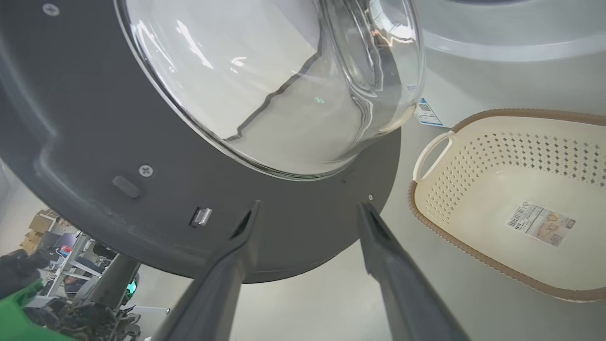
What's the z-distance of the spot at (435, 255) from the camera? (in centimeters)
47.3 cm
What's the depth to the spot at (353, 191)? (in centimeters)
29.7 cm
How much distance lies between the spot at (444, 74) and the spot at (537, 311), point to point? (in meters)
0.410 m
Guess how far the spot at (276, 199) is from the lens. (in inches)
8.7 in
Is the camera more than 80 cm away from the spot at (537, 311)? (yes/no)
no
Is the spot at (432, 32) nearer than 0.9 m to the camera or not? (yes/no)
yes
